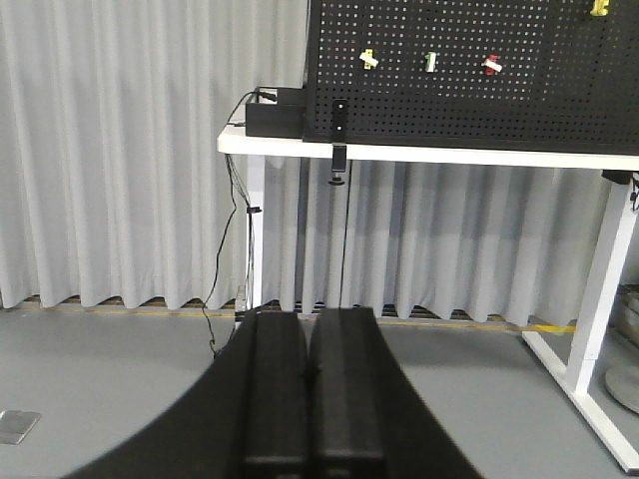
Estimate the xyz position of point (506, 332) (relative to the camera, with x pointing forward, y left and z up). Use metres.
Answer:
(2.002, -0.804, -0.466)

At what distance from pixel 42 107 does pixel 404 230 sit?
1.378 metres

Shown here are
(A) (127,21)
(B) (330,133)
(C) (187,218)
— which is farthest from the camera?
(C) (187,218)

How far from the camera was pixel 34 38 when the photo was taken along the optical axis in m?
1.651

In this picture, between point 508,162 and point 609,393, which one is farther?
point 609,393

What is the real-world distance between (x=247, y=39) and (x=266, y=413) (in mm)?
1713

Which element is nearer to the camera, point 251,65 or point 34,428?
point 34,428

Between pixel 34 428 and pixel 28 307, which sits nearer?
pixel 34 428

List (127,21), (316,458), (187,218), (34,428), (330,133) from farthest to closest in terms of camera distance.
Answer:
(187,218) > (127,21) > (34,428) > (330,133) > (316,458)

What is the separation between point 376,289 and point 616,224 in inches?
33.61

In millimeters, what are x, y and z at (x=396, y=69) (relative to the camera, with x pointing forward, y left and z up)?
(1013, -183, 306)

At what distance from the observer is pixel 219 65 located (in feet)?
5.557

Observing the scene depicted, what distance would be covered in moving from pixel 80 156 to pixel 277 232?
756 millimetres

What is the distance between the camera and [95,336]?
1.786m

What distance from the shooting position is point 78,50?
166.9 centimetres

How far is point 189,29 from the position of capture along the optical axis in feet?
5.453

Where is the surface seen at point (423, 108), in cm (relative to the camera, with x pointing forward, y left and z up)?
(104.2, -24.5, 23.2)

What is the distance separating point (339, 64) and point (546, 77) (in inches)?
17.02

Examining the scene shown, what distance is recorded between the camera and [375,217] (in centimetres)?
185.0

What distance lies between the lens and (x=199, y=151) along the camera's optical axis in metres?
1.778

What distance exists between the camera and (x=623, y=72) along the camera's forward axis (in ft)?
3.389

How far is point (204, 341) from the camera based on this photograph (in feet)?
5.891

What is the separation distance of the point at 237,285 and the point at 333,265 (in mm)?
413
